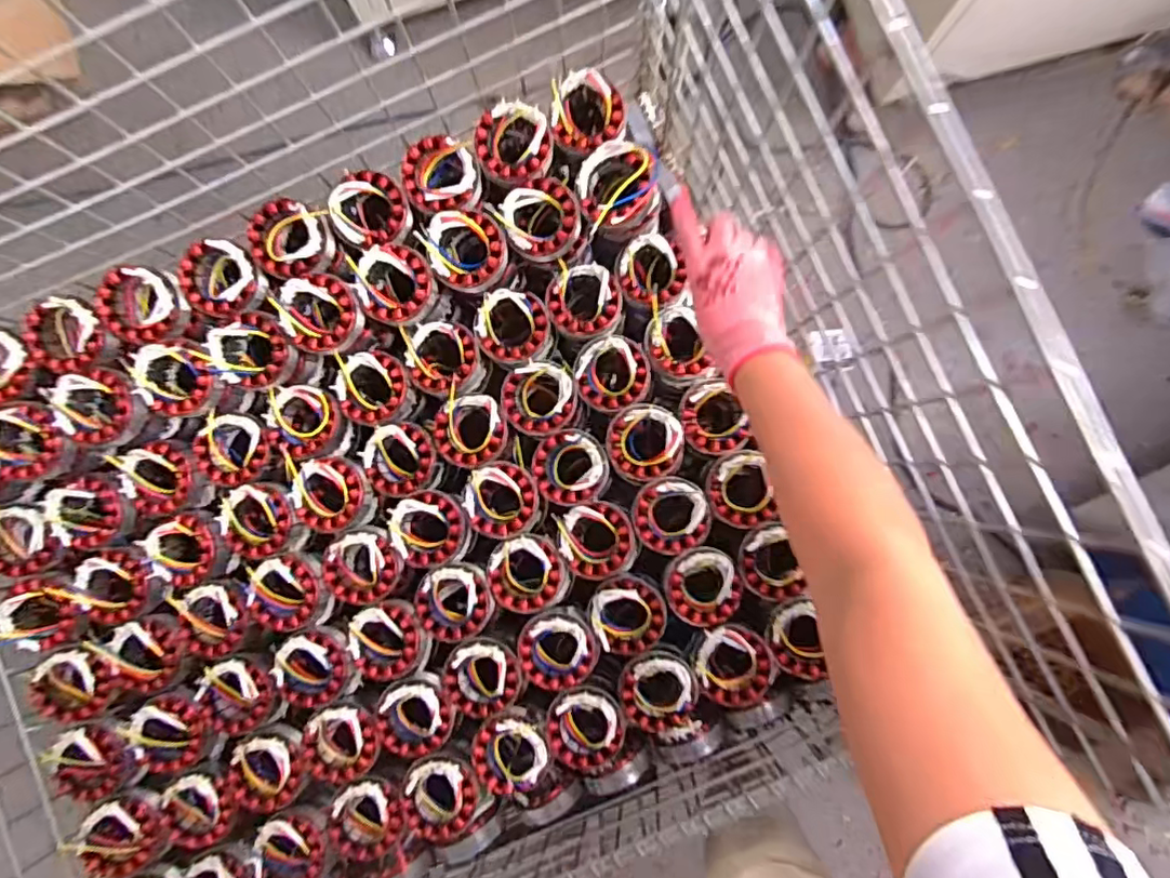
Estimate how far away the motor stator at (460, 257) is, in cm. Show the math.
Edges: (421, 244), (507, 244)
Real span ≈ 9.7 cm
Apparent span = 507 − 421 = 86 px
Focal length ≈ 640 px
Depth = focal length × real span / apparent span = 640 × 9.7 / 86 = 72.2 cm
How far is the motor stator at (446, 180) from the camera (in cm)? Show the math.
Edges: (431, 135), (431, 215)
Real span ≈ 9.1 cm
Apparent span = 215 − 135 = 80 px
Depth = focal length × real span / apparent span = 640 × 9.1 / 80 = 72.8 cm
